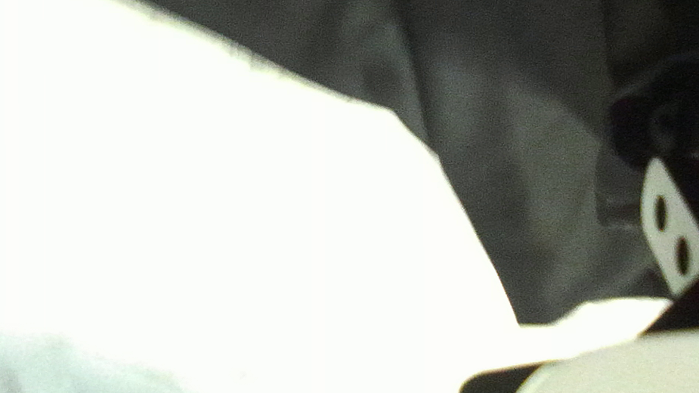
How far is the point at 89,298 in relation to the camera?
0.408 metres

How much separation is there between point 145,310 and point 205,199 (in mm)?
100

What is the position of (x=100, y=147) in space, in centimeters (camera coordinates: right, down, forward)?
(-9.6, -1.9, 32.2)

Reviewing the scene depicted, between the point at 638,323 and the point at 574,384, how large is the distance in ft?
1.076

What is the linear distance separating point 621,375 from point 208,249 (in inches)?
12.06

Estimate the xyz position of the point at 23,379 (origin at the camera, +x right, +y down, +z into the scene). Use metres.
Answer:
(-0.185, 0.104, 0.481)

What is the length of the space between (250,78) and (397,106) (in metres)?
0.052

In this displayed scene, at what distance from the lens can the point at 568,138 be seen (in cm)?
27.5

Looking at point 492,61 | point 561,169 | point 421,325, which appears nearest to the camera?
point 492,61

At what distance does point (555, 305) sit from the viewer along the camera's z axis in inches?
13.47

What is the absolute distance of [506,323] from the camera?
0.393 m

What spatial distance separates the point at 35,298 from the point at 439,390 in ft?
0.702

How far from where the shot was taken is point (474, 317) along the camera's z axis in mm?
392

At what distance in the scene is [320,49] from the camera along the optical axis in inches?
10.60

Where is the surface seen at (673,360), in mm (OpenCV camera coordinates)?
(30, 15, 74)

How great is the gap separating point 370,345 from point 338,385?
47 millimetres

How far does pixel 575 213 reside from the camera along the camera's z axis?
303mm

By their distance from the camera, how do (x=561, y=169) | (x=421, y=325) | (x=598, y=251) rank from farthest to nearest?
(x=421, y=325) > (x=598, y=251) > (x=561, y=169)

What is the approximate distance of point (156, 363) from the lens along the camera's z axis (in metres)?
0.454

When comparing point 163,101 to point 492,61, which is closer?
point 492,61

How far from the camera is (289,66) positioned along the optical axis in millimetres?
278

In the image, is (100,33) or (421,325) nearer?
(100,33)

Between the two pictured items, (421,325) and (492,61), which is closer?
(492,61)
